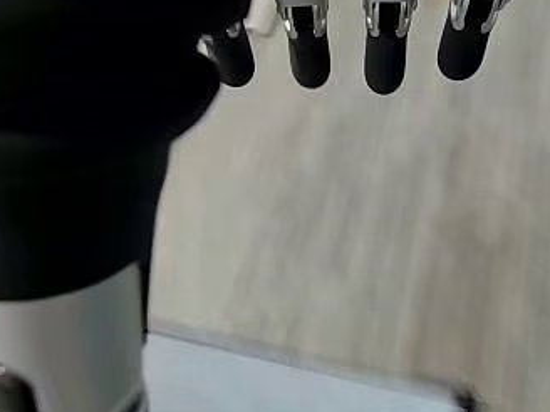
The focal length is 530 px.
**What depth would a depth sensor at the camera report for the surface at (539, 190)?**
32.7 in.

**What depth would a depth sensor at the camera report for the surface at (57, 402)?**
3.7 in.

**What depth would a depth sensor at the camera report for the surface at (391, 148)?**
39.2 in.

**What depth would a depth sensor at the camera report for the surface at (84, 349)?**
3.5 in.

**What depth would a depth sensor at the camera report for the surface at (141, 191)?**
3.0 in.

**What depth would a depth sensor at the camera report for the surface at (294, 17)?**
6.0 in.

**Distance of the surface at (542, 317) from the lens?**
29.8 in.

